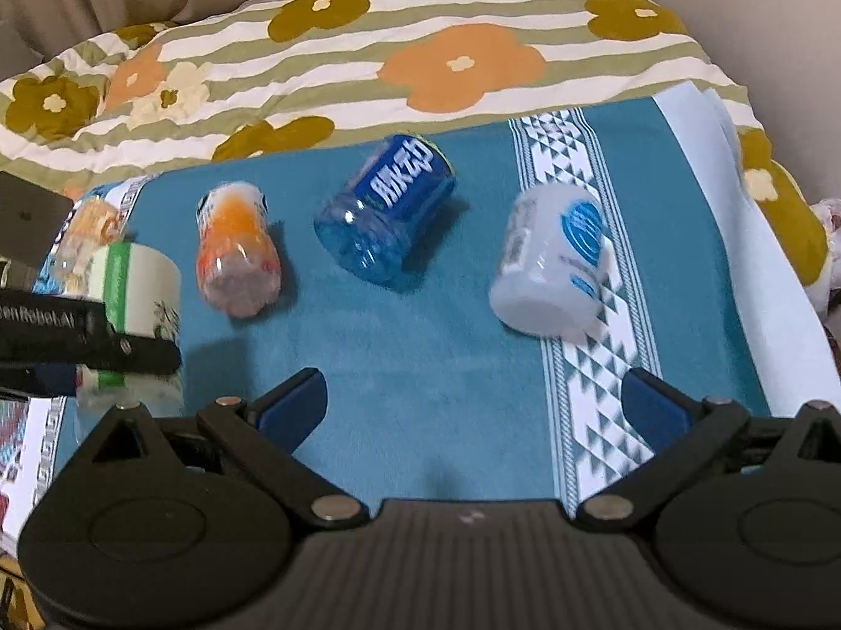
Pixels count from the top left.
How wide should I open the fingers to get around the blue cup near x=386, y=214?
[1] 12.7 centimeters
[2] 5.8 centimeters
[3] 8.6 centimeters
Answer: 2
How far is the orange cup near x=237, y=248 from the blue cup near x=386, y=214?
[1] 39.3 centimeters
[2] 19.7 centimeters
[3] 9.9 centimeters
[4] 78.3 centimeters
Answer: 3
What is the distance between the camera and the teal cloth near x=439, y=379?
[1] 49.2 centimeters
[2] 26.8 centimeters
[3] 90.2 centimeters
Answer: 2
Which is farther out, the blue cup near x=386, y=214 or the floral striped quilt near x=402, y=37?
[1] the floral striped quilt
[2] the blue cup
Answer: 1
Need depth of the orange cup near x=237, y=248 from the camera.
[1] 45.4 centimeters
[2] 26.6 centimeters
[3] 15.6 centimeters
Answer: 2
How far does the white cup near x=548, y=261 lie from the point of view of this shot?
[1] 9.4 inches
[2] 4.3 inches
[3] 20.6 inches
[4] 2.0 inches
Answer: 1
